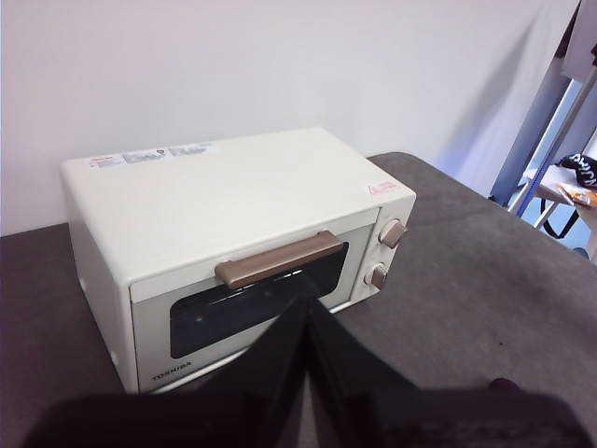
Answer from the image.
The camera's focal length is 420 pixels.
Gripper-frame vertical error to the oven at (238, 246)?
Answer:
down: 85 mm
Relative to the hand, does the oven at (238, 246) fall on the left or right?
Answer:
left
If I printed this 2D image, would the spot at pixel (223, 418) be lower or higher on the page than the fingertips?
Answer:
lower
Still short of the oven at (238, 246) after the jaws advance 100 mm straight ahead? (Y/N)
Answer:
Y
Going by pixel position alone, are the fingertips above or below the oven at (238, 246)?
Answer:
below
